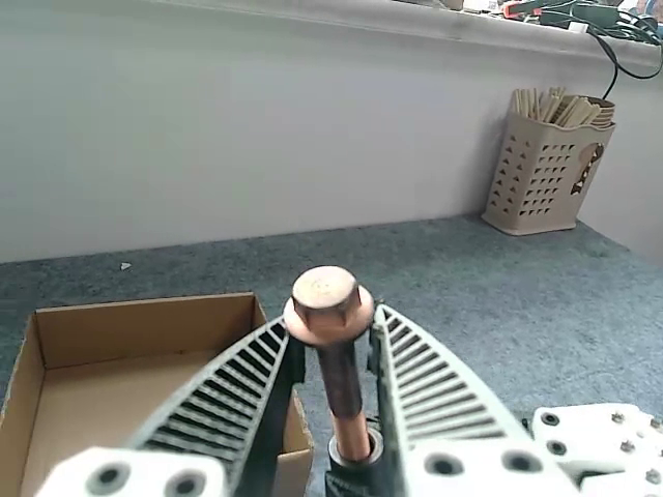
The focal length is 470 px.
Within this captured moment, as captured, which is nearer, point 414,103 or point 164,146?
point 164,146

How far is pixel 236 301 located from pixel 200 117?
200 millimetres

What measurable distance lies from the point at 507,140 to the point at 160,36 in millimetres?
455

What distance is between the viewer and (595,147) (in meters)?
0.65

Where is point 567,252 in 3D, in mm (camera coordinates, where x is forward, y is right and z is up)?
(636, 320, -5)

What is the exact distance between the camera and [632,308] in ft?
1.74

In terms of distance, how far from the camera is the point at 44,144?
410 mm

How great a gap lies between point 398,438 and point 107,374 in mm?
319

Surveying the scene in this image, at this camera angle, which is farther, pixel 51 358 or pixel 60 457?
pixel 51 358

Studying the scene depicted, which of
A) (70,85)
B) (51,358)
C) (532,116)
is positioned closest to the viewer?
(51,358)

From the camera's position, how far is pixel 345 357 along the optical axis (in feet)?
0.38

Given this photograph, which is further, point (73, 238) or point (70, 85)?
point (73, 238)

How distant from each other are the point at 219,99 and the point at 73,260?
0.21 meters

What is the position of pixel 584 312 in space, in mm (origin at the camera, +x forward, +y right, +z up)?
(510, 275, -69)

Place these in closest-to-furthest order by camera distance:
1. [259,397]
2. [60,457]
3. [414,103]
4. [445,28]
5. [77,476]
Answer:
[77,476] → [259,397] → [60,457] → [445,28] → [414,103]

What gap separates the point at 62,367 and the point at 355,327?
312mm

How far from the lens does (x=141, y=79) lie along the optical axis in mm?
418

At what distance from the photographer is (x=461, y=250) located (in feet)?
1.97

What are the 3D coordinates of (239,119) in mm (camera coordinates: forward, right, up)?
(476, -93, 131)

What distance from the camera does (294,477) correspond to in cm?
25.4

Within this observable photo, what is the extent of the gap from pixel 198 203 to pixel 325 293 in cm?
42.2

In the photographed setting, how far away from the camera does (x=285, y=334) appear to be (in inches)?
4.53

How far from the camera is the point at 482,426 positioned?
0.269 ft
